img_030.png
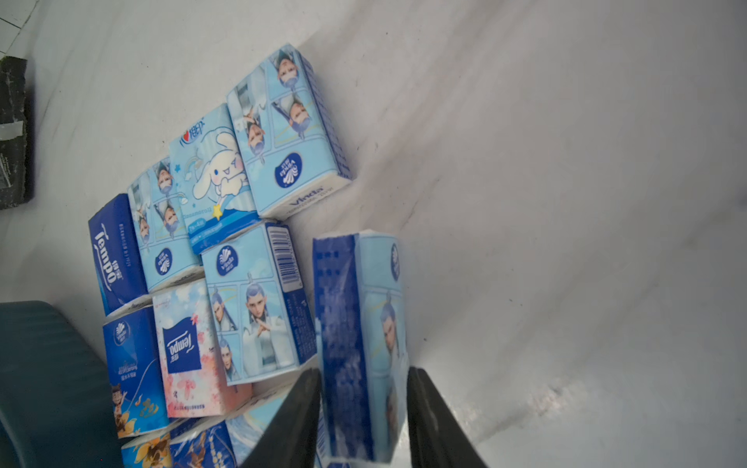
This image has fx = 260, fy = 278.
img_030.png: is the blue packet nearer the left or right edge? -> Left.
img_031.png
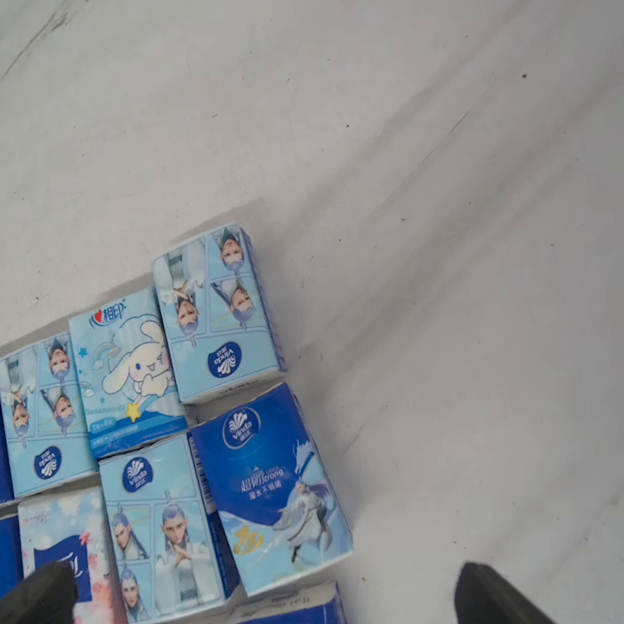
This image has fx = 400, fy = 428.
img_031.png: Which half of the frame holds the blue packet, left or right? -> Left.
